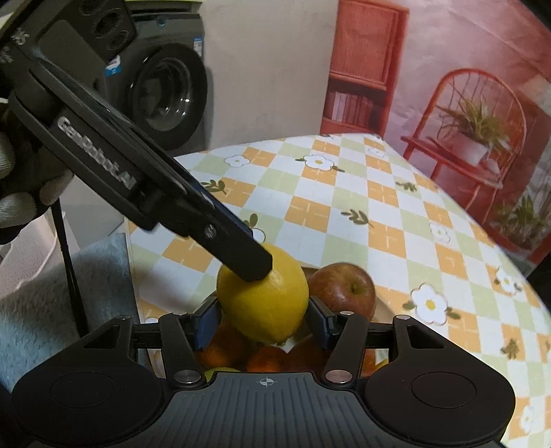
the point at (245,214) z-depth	12.4 in
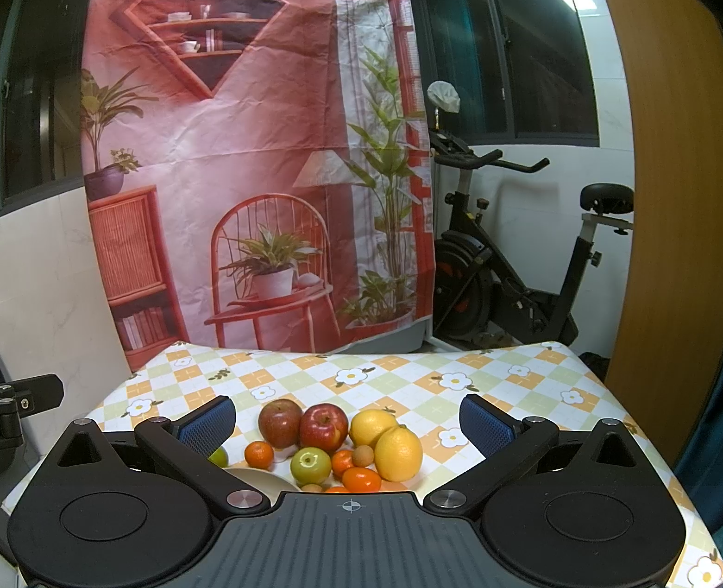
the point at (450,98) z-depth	61.7 in
